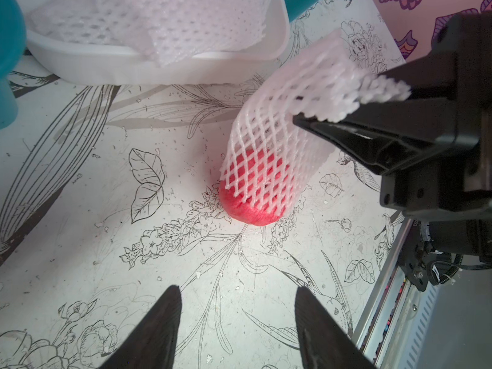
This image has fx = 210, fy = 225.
The sideways correction needed to align the end effector with the apple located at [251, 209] is one centimetre to the right.
